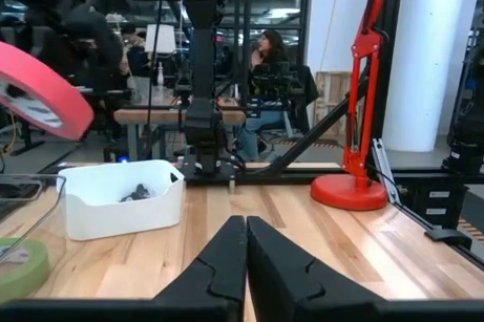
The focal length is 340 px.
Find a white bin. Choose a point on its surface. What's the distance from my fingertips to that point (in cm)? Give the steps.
Where the fingertips would meet: at (246, 230), depth: about 11.0 cm
White bin: at (102, 216), depth: about 51.3 cm
Ahead = object depth - fingertip depth = 51.3 - 11.0 = 40.3 cm
Right of the fingertips: about -18.1 cm
Down from the fingertips: about 4.9 cm
Straight-line distance = sqrt(ahead^2 + right^2 + down^2) = sqrt(40.3^2 + (-18.1)^2 + 4.9^2) = 44.4 cm
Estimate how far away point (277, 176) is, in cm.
77.2
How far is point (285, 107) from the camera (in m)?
2.119
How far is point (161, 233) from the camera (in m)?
0.546
